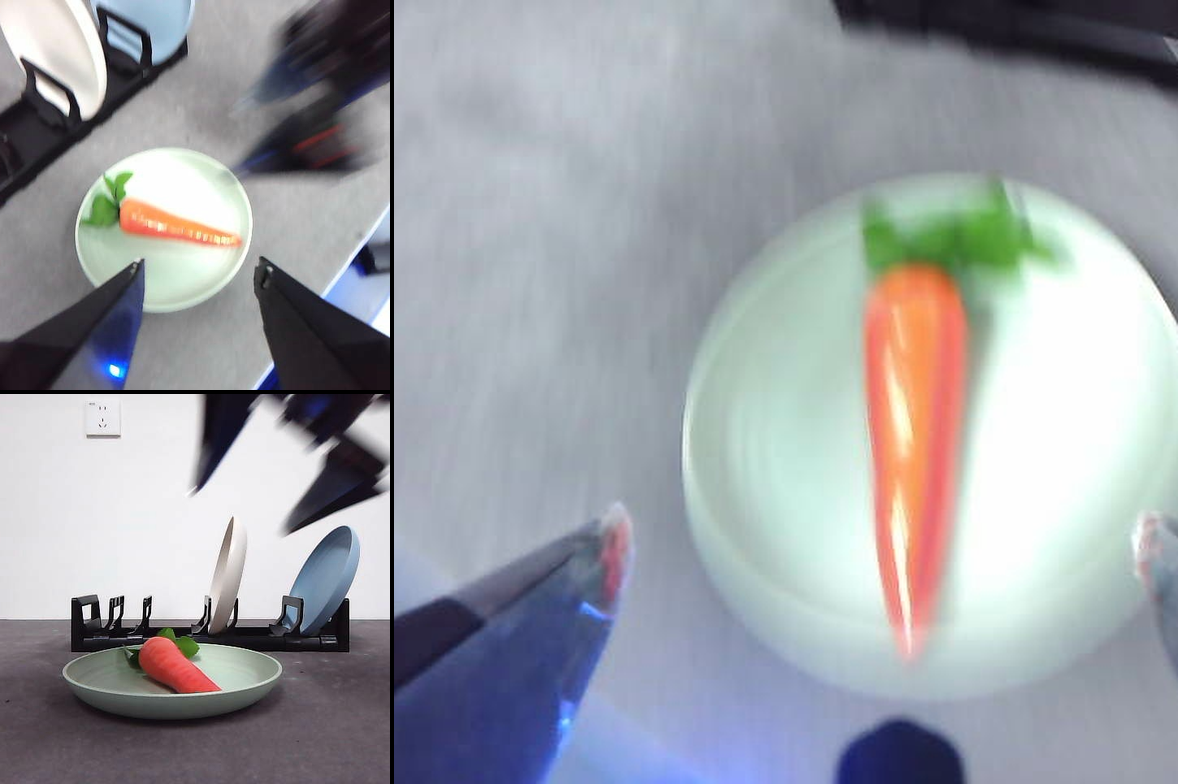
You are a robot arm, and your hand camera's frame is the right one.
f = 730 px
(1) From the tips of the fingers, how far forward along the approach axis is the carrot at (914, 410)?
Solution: 138 mm
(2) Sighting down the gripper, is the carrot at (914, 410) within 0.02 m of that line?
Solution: no
